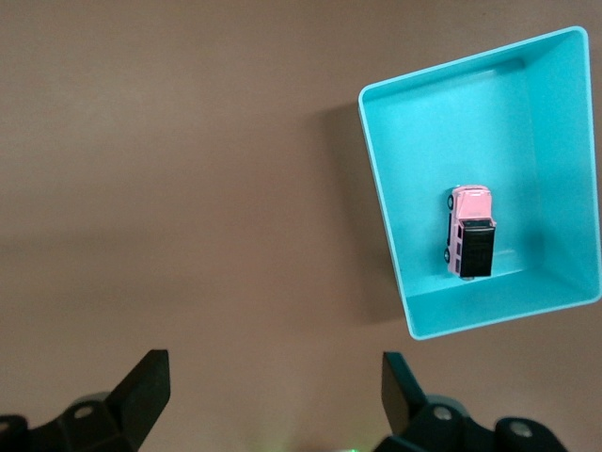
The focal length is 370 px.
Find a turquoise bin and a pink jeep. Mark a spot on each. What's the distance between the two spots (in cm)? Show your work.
Turquoise bin: pixel (499, 118), depth: about 49.0 cm
Pink jeep: pixel (471, 231), depth: about 48.3 cm
Difference across the image: about 15.8 cm
Depth difference = 49.0 - 48.3 = 0.7 cm
Total distance = sqrt(difference across the image^2 + depth difference^2) = sqrt(15.8^2 + 0.7^2) = 15.8 cm
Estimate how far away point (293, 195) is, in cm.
52.6
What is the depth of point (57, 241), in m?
0.557
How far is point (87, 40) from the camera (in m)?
0.481
